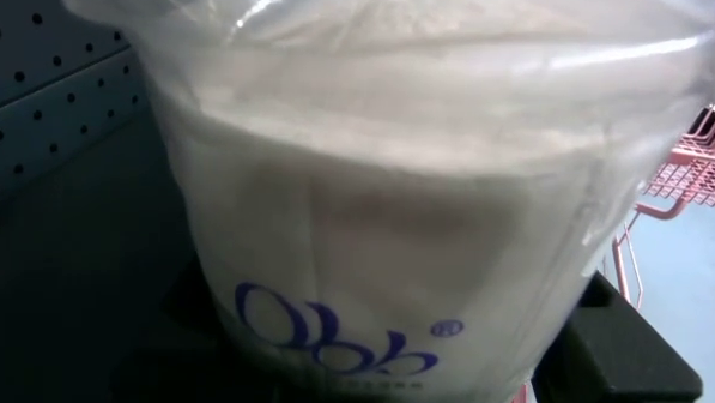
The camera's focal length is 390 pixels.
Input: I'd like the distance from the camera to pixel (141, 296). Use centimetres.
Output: 20.9 cm
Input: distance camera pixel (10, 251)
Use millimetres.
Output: 214 mm
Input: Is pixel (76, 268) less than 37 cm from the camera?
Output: Yes
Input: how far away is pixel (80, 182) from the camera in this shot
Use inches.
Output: 10.0 in
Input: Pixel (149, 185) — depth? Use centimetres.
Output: 26.6 cm
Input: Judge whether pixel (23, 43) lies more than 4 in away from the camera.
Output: Yes
